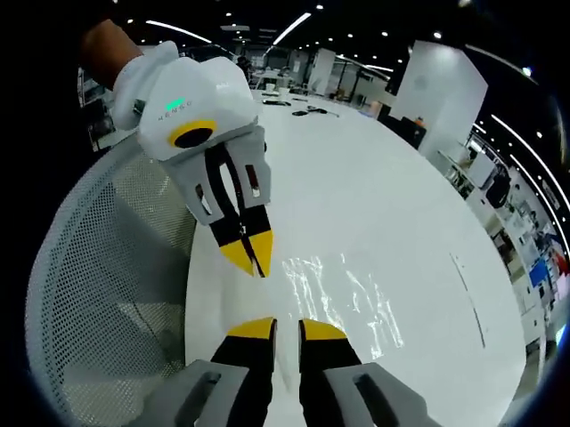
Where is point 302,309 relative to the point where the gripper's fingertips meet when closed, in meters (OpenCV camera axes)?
(0.010, 0.046, 0.097)

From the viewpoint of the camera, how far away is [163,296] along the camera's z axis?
18.7cm

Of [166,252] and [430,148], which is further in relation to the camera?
[430,148]

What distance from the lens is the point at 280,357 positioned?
179mm

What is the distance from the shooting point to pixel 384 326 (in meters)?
0.221

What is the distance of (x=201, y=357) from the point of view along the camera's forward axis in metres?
0.160

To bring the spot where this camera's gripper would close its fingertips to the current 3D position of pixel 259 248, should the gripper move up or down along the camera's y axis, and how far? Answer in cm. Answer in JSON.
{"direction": "up", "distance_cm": 3.8}

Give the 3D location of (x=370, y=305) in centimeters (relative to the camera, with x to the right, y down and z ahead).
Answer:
(12.4, 11.2, 24.1)

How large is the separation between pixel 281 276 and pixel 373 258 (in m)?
0.166

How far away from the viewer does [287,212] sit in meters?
0.332

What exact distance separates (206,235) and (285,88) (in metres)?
1.174

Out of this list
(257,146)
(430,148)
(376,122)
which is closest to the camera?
(257,146)

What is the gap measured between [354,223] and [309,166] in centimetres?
19.7

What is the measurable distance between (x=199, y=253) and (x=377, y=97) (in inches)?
273.73

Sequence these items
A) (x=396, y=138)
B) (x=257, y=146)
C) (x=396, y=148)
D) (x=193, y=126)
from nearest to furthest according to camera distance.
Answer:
(x=193, y=126), (x=257, y=146), (x=396, y=148), (x=396, y=138)

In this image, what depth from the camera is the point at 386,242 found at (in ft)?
1.094

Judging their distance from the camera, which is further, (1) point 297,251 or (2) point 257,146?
(1) point 297,251

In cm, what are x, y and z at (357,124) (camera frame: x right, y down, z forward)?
(44.2, -64.6, 96.6)

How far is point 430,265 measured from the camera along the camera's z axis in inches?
12.43

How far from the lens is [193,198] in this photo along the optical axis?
150 mm

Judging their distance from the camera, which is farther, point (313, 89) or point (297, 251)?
point (313, 89)

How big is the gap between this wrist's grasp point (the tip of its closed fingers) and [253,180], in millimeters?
107

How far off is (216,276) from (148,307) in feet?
0.333

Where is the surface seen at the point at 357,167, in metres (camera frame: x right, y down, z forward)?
(0.218, -0.188, 0.518)

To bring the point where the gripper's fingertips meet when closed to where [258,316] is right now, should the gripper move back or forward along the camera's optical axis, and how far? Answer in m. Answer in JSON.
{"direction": "forward", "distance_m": 0.080}

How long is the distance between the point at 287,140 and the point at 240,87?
50.7cm

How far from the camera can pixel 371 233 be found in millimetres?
340
